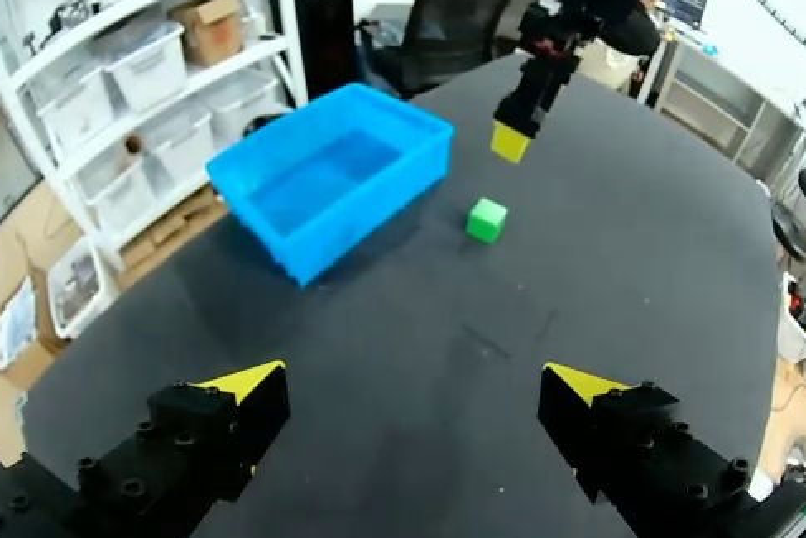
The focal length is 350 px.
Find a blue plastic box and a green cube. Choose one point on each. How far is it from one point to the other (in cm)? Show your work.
Blue plastic box: at (326, 172), depth ≈ 41.6 cm
Green cube: at (485, 224), depth ≈ 34.3 cm
Difference across the image ≈ 19.1 cm
Depth difference = 41.6 - 34.3 = 7.3 cm
Distance = √(difference across the image² + depth difference²) = √(19.1² + 7.3²) = 20.4 cm
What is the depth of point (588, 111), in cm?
55.8
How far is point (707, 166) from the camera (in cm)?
49.1
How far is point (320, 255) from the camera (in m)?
0.313
